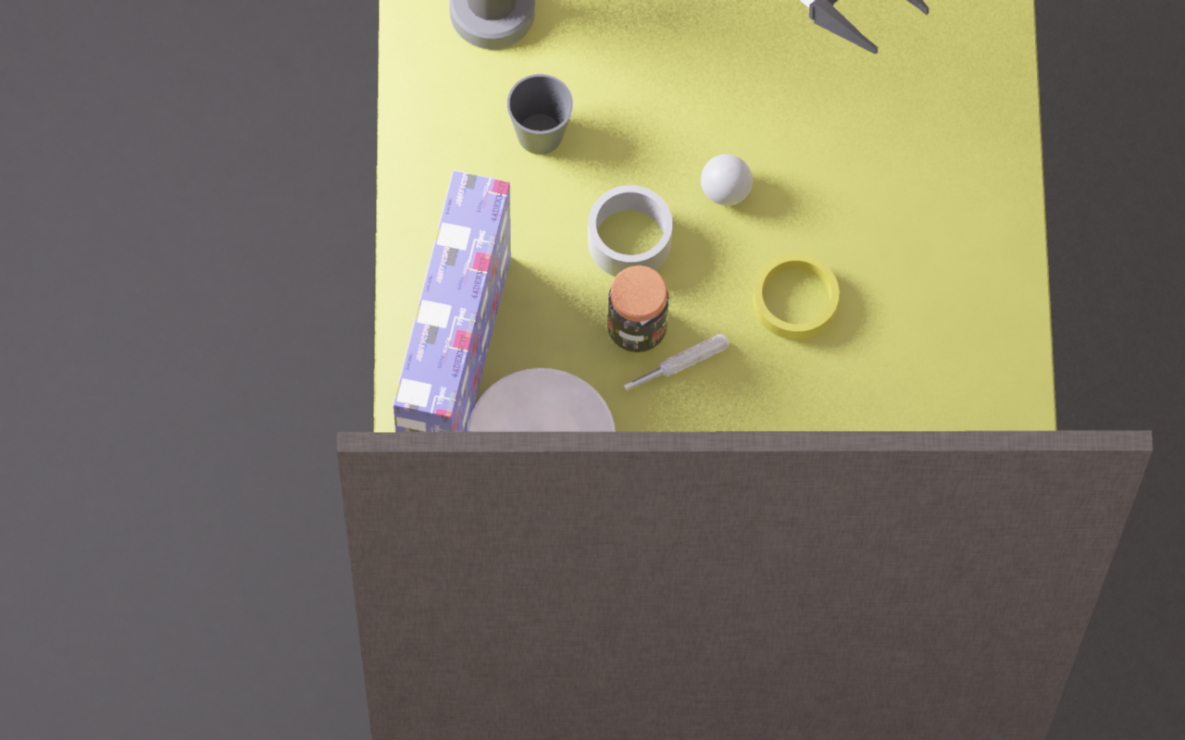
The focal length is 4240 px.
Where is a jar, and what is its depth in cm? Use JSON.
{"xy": [638, 309], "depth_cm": 452.6}
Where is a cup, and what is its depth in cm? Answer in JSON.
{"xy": [540, 112], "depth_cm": 471.4}
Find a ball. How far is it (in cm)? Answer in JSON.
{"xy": [727, 179], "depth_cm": 463.4}
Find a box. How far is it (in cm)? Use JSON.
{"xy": [456, 308], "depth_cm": 441.8}
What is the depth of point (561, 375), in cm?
457.7
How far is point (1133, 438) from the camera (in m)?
3.949
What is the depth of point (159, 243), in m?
5.680
